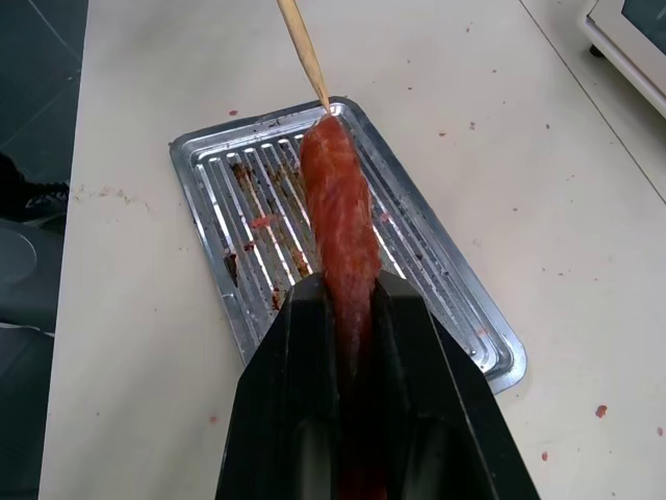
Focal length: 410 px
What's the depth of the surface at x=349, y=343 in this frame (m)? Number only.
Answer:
0.076
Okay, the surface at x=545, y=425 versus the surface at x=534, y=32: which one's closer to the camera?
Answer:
surface at x=545, y=425
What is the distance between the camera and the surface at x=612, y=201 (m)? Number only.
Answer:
0.283
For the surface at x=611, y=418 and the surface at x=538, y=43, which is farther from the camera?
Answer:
surface at x=538, y=43
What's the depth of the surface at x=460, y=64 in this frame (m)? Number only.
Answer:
0.341
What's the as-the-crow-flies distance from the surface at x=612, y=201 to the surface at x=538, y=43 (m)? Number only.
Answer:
0.169
